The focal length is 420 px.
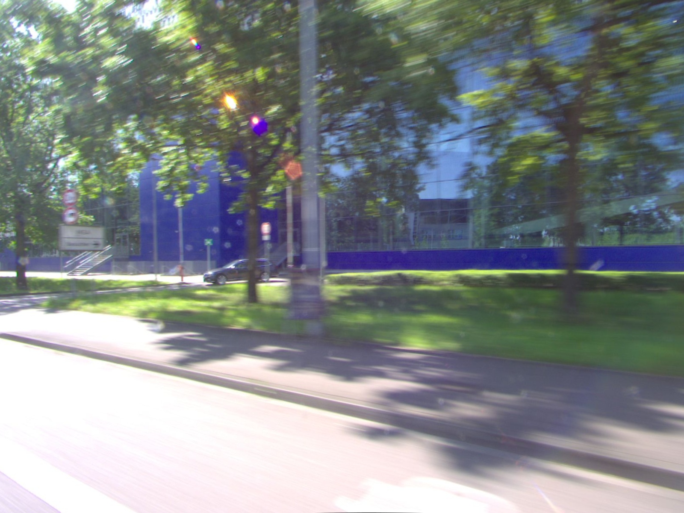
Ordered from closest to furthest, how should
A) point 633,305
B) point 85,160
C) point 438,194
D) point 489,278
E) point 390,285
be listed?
point 633,305 < point 85,160 < point 489,278 < point 390,285 < point 438,194

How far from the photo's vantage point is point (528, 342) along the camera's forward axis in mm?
6373

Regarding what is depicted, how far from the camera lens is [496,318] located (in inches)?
370

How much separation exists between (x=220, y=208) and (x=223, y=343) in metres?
31.4

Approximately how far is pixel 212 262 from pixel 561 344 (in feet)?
114

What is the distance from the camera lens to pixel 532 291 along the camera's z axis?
1380cm

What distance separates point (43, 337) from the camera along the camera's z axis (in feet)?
29.0

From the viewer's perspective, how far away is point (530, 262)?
93.8 ft

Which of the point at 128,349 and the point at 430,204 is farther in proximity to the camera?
the point at 430,204

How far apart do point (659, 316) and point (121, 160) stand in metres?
17.0

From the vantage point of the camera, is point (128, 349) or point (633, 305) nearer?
point (128, 349)

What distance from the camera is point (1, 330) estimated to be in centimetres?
1012

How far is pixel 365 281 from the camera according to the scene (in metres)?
19.8

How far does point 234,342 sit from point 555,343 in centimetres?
524

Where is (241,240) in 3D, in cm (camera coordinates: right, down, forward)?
(-912, -139, 3891)

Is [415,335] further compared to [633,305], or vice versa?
[633,305]

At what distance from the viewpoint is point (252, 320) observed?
31.2ft

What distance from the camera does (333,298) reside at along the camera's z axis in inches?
623

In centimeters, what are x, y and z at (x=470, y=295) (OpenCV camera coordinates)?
(433, 127, 1386)

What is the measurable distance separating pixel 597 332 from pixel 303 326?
546 cm

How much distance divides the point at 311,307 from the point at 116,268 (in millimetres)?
46303

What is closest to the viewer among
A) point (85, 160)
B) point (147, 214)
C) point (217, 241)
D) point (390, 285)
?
point (85, 160)

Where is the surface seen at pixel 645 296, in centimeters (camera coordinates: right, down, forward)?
(924, 117, 1223)
